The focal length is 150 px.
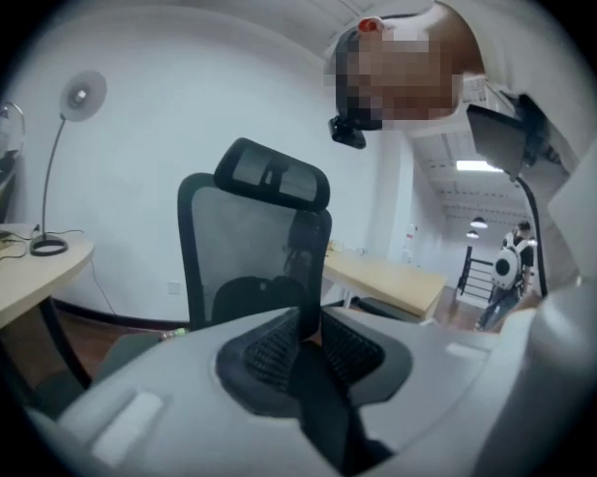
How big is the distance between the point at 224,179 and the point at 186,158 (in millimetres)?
600

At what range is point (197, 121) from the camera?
0.55 m

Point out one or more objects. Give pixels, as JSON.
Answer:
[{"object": "desk lamp", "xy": [83, 97]}, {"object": "backrest", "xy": [251, 253]}]

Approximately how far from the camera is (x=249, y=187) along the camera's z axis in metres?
0.28

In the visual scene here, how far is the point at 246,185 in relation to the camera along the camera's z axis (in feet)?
0.91

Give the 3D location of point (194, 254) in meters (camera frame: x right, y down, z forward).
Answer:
(-0.206, 0.033, 0.254)

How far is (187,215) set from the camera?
0.24 meters

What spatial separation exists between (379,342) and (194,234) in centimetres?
31.6

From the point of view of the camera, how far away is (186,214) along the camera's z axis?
23.7 centimetres

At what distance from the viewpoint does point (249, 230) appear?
0.31 meters

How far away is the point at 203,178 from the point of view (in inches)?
9.71

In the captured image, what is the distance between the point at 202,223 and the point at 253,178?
0.14 meters

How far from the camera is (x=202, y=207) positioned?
253 millimetres

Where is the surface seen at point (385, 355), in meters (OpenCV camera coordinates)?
(0.038, 0.051, 0.047)
